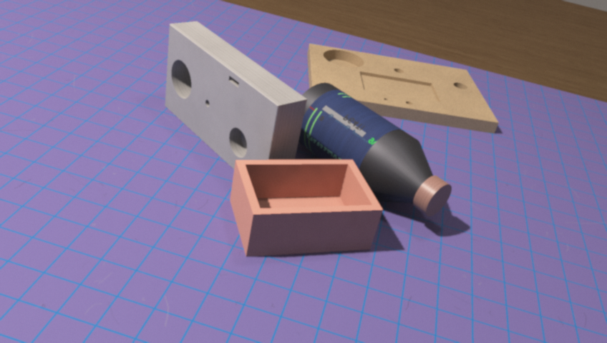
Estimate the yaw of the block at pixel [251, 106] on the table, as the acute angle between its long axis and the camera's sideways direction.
50 deg
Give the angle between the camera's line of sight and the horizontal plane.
33 deg
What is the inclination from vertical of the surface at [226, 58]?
90 deg
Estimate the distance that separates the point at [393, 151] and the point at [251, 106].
12 centimetres
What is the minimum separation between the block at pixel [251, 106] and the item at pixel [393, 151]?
3 centimetres
